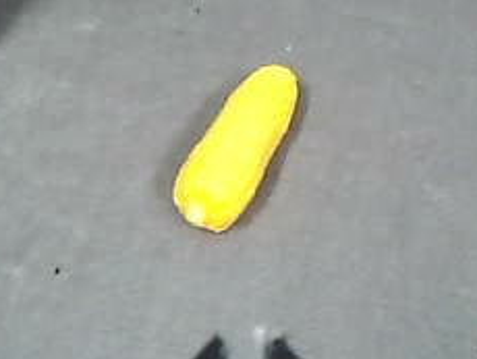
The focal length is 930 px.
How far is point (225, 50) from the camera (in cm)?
65.3
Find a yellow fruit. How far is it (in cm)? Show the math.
Location: (222, 171)
Edges: (210, 126), (266, 163)
Span in pixels = sqrt((266 - 210)^2 + (163 - 126)^2) = 67 px
Physical span: about 4.0 cm
Depth = focal length * physical span / span in pixels = 930 * 4.0 / 67 = 55.5 cm
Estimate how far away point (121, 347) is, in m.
0.509
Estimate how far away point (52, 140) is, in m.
0.600
